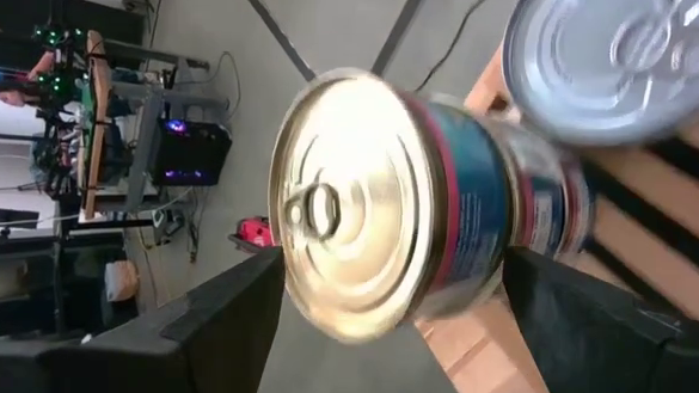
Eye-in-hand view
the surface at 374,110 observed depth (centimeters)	11.4
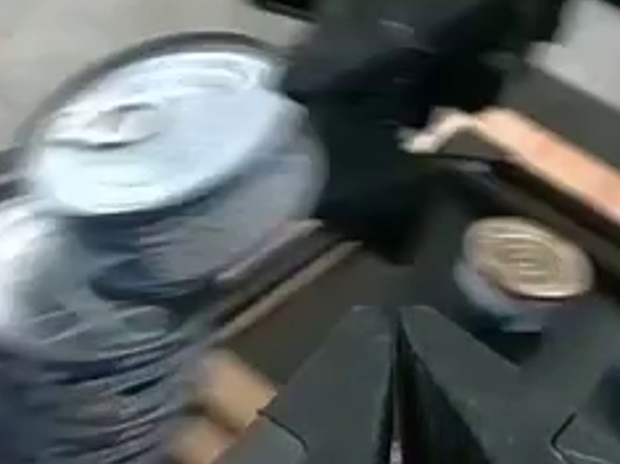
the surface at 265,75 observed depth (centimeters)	25.9
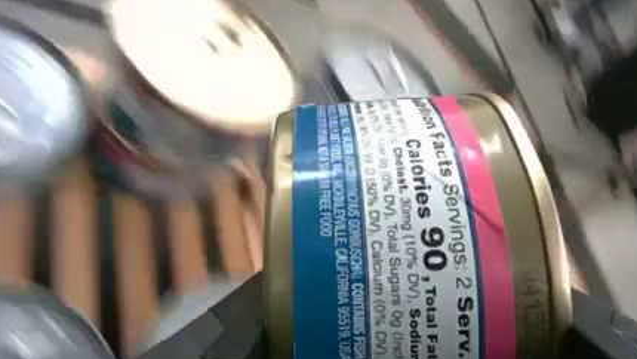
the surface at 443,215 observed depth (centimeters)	7.4
